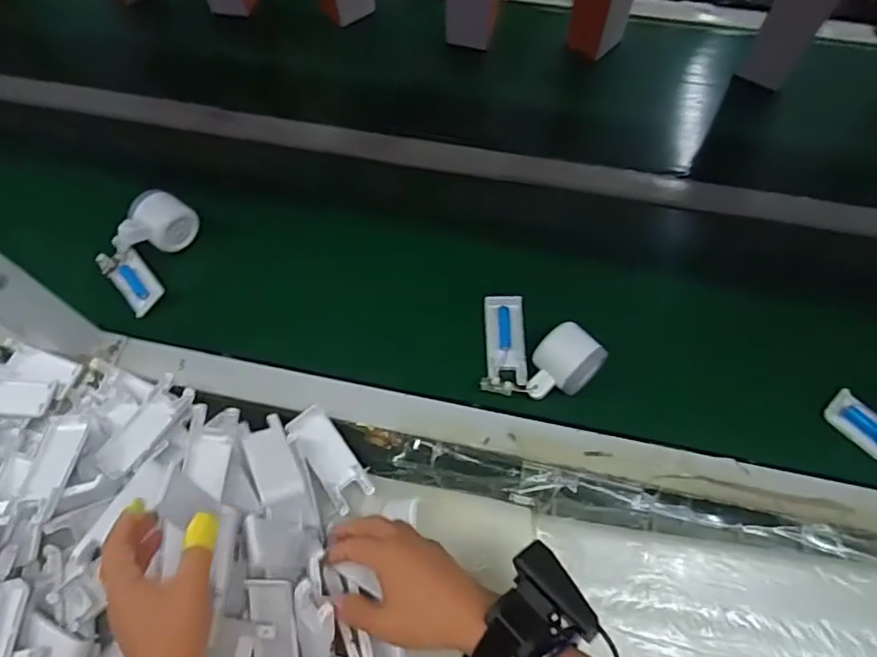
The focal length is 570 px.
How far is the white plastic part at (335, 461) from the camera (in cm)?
55.2
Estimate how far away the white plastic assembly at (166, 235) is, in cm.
65.2
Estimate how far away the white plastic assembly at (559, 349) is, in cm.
60.2
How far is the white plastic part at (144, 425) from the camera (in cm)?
56.2
